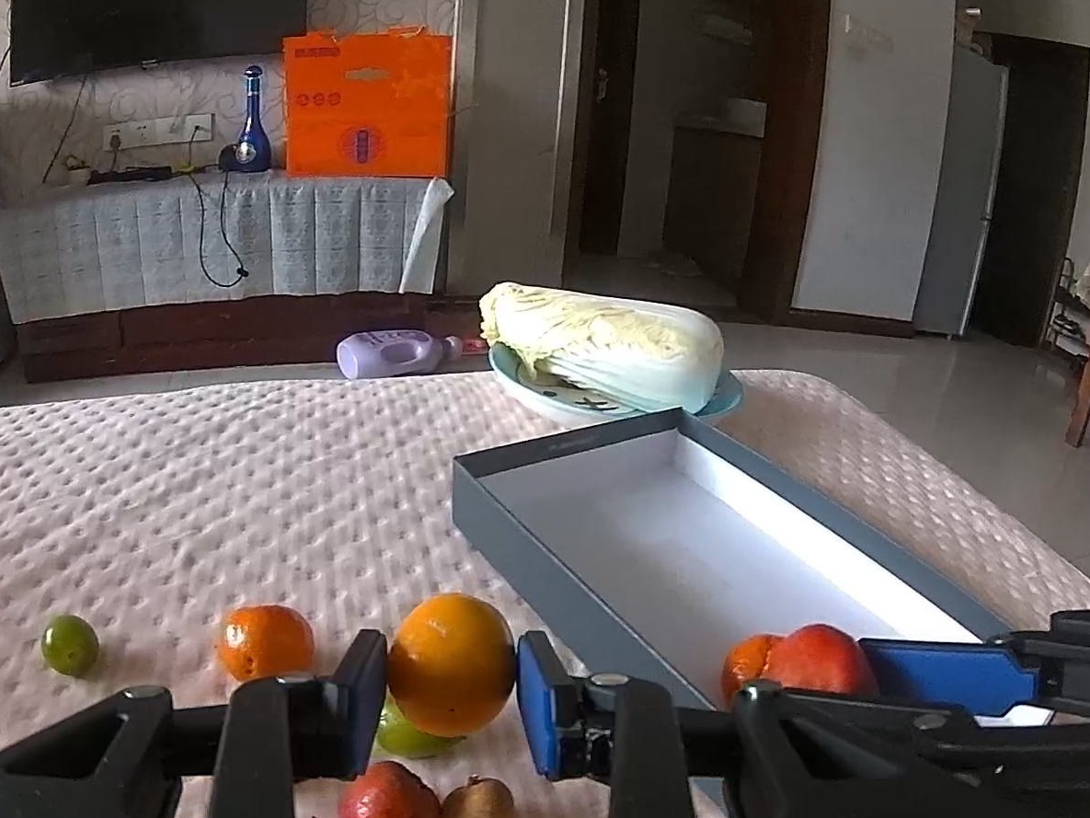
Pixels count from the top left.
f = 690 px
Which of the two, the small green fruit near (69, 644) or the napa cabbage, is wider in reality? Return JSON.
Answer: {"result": "napa cabbage"}
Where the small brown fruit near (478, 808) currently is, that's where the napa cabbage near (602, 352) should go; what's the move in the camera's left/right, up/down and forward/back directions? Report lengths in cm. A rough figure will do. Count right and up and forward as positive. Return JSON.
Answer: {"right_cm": -10, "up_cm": -21, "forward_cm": -29}
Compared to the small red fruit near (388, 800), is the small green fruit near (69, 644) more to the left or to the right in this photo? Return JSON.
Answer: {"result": "left"}
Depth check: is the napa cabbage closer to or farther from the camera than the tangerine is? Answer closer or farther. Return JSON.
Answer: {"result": "farther"}
